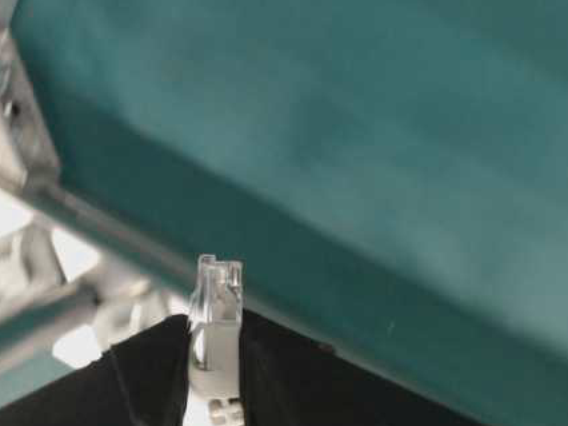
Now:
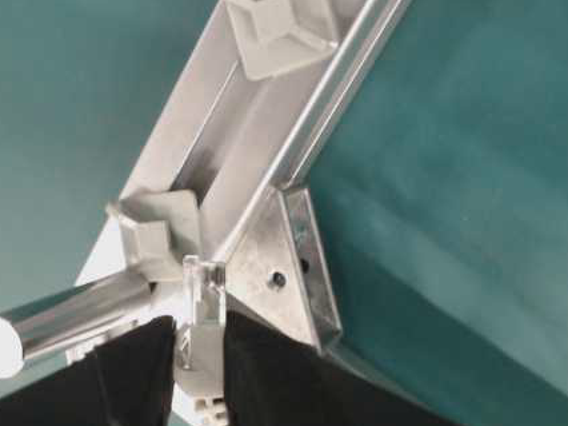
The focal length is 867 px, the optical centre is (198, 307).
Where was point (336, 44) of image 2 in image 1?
out of view
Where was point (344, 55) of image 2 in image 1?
out of view
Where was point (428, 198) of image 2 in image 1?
[117, 28]
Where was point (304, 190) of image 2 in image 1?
[6, 32]
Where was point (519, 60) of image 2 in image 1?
out of view
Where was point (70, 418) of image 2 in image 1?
on the gripper
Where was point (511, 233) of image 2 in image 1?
[189, 49]
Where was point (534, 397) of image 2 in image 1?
[230, 199]
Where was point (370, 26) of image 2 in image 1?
out of view
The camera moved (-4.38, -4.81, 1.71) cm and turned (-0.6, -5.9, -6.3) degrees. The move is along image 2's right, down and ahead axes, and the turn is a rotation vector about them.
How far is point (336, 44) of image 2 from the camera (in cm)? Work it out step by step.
Match in image 1: out of view, so can't triangulate
Estimated depth ≈ 17.2 cm
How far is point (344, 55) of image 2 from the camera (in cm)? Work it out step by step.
Match in image 1: out of view, so can't triangulate
Estimated depth ≈ 17.6 cm
